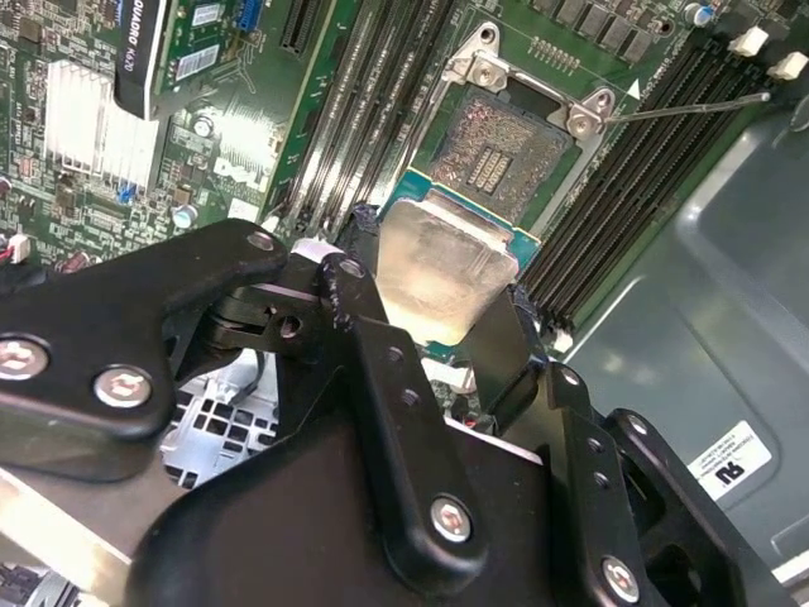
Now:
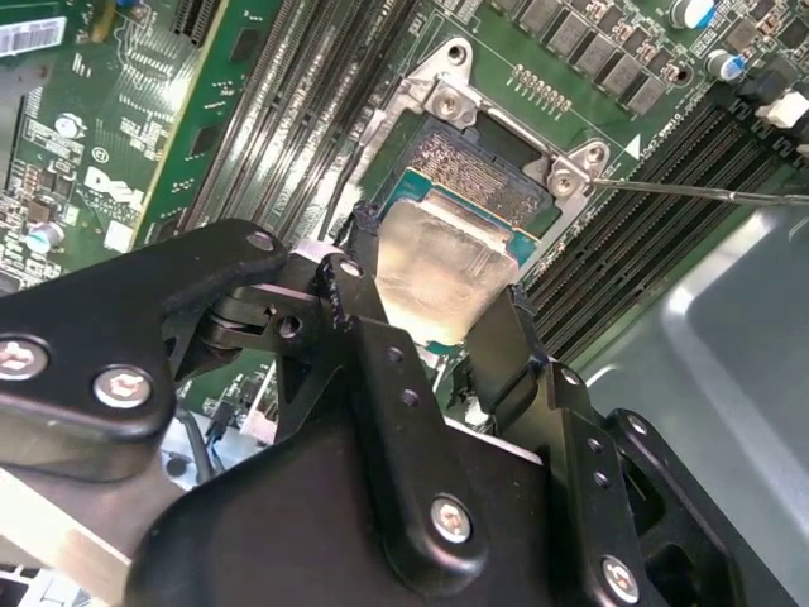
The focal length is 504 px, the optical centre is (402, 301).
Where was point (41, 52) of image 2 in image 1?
[204, 70]
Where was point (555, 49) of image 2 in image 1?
[562, 21]
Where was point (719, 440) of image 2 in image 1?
[727, 309]
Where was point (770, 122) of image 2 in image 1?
[739, 53]
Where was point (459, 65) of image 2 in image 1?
[490, 43]
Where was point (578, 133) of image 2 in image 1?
[588, 84]
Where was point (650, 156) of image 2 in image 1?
[649, 95]
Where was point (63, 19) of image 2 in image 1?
[218, 46]
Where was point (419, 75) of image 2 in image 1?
[460, 55]
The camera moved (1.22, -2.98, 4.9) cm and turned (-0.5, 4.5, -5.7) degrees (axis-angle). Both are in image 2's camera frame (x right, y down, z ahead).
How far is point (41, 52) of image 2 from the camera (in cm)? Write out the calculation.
In image 1: (204, 70)
Lens distortion: small
With the camera's turn undone = (204, 70) rotated by (0.5, -4.5, 5.7) degrees = (181, 36)
Shift in x = 181 - 41 = 140 px
Pixels from centre = 181 - 402 = -221 px
Depth = (focal length × move right - pixels from centre × move ahead) / shift = (504 × 1.22 - (-221) × 4.9) / 140 = (614.88 - (-1082.9)) / 140 = 1697.78 / 140 = 12.1 cm
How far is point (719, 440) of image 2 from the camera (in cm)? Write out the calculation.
In image 1: (727, 309)
Lens distortion: small
With the camera's turn undone = (727, 309) rotated by (0.5, -4.5, 5.7) degrees = (671, 333)
Shift in y = 333 - 440 = -107 px
Pixels from centre = 333 - 301 = 32 px
Depth = (focal length × move down - pixels from centre × move ahead) / shift = (504 × (-2.98) - 32 × 4.9) / (-107) = (-1501.92 - 156.8) / (-107) = -1658.72 / (-107) = 15.5 cm
